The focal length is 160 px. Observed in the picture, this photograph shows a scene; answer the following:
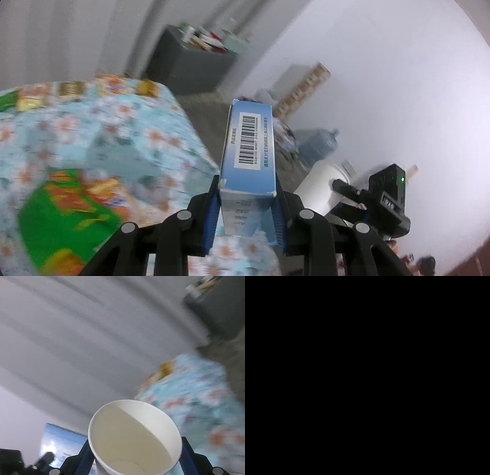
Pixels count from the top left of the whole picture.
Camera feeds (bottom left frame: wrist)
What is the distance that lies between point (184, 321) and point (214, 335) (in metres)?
0.323

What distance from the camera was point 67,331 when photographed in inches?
45.00

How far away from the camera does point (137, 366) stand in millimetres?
1270

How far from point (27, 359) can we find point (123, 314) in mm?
894

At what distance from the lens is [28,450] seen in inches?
52.04

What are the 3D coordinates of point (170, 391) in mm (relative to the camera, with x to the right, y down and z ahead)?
(142, 47, 448)

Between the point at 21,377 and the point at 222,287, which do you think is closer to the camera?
the point at 222,287

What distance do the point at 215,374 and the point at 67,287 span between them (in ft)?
3.690

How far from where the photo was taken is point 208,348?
116.8 centimetres

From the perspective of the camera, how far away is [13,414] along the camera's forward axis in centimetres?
115.5

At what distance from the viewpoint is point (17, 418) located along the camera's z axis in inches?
46.49

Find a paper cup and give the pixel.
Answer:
[134,451]

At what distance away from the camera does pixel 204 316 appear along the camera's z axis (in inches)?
39.01

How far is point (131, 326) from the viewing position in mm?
1137

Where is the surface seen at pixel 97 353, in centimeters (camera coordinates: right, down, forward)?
(-19.7, -17.6, 122.6)

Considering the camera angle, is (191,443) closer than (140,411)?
No

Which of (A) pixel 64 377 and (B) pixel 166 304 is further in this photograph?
(A) pixel 64 377

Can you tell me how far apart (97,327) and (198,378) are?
92.5 cm
